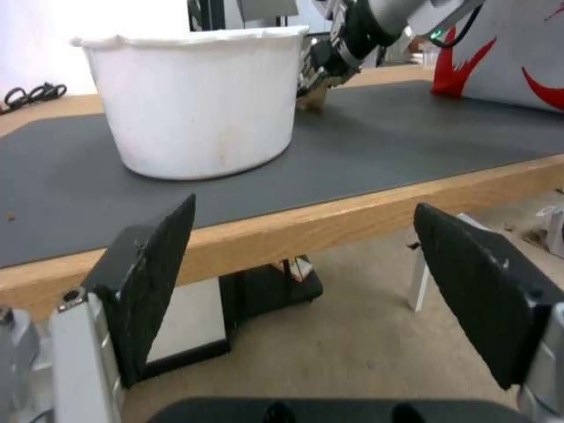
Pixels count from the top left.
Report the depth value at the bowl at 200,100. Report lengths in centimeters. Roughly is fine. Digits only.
23

